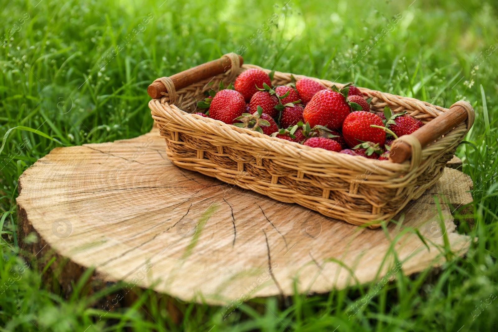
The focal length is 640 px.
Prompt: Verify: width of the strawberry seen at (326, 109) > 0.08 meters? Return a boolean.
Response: false

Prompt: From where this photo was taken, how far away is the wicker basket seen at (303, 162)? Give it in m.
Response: approximately 0.512 meters

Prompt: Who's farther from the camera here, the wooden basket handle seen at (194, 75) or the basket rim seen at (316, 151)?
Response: the wooden basket handle

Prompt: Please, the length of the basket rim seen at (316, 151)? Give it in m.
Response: approximately 0.250 meters

